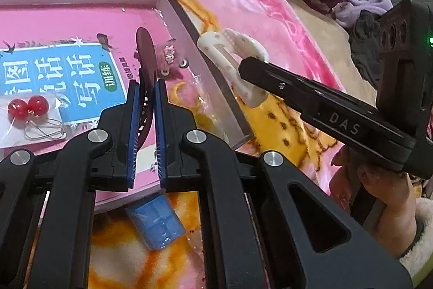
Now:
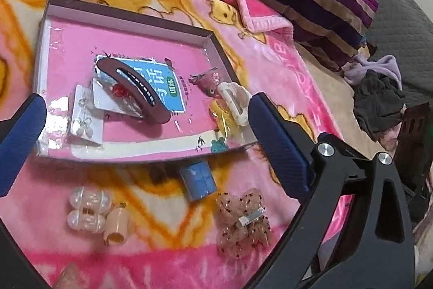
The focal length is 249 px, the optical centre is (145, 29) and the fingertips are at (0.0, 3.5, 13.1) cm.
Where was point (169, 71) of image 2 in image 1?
[103, 52]
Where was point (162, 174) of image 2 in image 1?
[101, 217]
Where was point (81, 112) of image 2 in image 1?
out of view
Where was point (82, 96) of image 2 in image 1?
out of view
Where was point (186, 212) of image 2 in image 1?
[146, 260]
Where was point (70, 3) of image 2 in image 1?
out of view
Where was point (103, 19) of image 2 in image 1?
out of view
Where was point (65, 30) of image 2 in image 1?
out of view
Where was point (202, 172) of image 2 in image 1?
[159, 212]
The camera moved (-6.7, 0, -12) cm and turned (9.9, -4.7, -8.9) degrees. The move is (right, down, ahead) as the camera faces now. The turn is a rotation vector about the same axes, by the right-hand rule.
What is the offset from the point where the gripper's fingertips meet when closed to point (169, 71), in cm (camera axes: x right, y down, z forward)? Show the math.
Same point in image 1: (103, 52)
Lens distortion: small
Corrected for the turn = (103, 52) rotated by (-9.9, 4.7, 8.9) degrees = (116, 90)
Parallax in x = 116 - 169 = -53 px
Pixels from centre = 116 - 145 = -29 px
Depth = (focal length * move right - pixels from centre * move ahead) / parallax = (249 * (-6.7) - (-29) * (-12)) / (-53) = (-1668.3 - 348) / (-53) = -2016.3 / (-53) = 38.0 cm
Right of the camera = (x - centre x) * depth / focal length = (169 - 145) * 38.0 / 249 = 3.7 cm
Down from the camera = (y - centre y) * depth / focal length = (71 - 29) * 38.0 / 249 = 6.4 cm
Offset = (right, down, depth) - fingertips = (3.7, 6.4, 38.0) - (0.0, 3.5, 13.1) = (3.7, 2.9, 24.9) cm
Between the fingers? no
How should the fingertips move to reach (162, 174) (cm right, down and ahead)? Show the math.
Same point in image 1: (101, 217)
Lens distortion: too large to triangulate
Depth by eye ≈ 25.0 cm
Right of the camera ≈ 1.9 cm
Down from the camera ≈ 16.7 cm
Offset = (right, down, depth) - fingertips = (1.9, 16.7, 25.0) - (0.0, 3.5, 13.1) = (1.9, 13.2, 11.9) cm
Between the fingers? no
